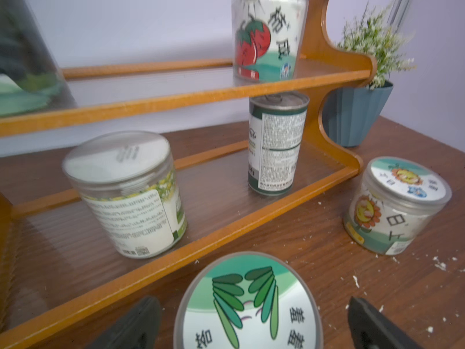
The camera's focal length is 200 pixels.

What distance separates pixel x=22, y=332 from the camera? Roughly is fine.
6 inches
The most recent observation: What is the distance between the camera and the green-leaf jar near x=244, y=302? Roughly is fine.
4 inches
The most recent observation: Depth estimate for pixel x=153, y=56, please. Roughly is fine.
17 inches
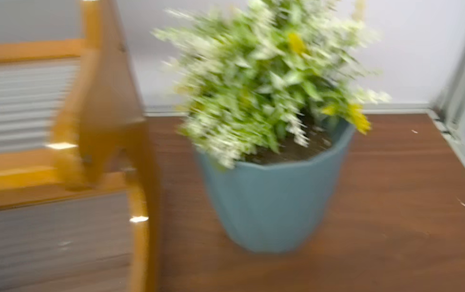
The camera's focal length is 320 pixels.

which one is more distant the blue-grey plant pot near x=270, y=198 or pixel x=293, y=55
the blue-grey plant pot near x=270, y=198
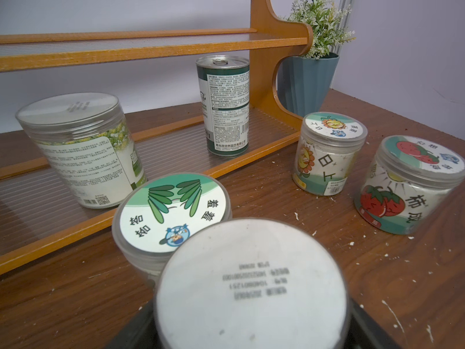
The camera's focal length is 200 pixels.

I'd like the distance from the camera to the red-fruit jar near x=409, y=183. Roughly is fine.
7 inches
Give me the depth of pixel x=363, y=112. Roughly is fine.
21 inches
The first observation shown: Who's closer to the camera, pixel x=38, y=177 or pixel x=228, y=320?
pixel x=228, y=320
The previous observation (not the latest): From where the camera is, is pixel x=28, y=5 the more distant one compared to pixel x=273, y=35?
yes
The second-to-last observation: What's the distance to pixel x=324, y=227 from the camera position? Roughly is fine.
13 inches
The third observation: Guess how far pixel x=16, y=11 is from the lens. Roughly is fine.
16 inches
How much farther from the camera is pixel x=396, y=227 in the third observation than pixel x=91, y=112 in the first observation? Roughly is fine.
3 inches
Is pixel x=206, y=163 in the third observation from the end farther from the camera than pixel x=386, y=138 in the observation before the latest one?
no
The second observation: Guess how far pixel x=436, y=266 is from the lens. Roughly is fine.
11 inches
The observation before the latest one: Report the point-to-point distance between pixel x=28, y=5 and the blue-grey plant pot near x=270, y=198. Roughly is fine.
15 inches
